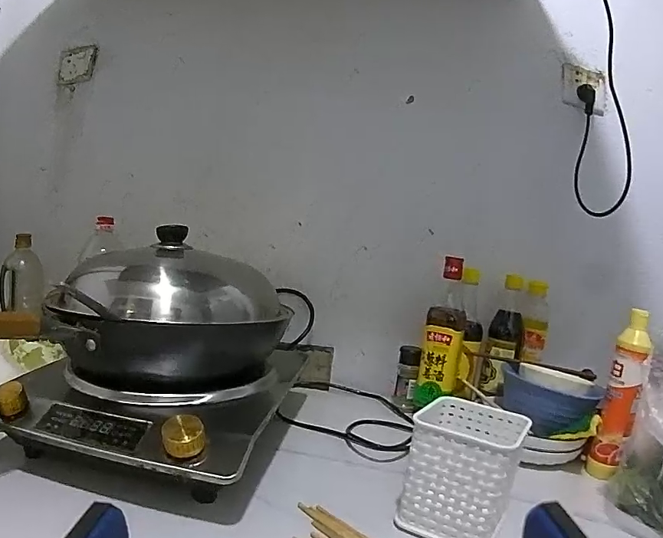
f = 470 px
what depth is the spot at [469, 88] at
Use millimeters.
roughly 808 mm
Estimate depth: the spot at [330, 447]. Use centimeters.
roughly 58.9 cm
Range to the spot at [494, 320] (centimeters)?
roughly 76.5 cm
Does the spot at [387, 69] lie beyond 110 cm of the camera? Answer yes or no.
no
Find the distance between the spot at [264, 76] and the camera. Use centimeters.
roughly 83.5 cm
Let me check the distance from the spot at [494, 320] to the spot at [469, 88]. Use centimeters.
roughly 42.9 cm
